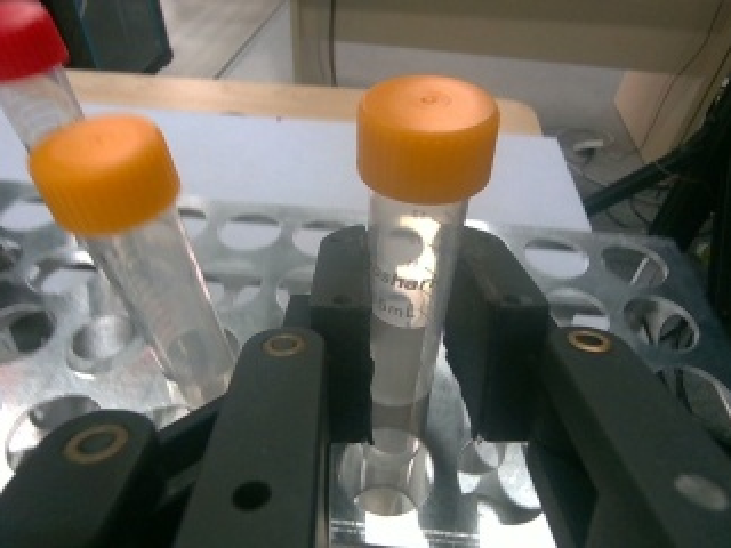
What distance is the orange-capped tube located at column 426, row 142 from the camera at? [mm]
63 millimeters
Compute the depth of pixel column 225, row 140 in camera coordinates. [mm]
329 millimeters
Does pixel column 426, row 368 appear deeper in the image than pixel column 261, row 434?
yes
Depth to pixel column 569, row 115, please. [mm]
1887 millimeters
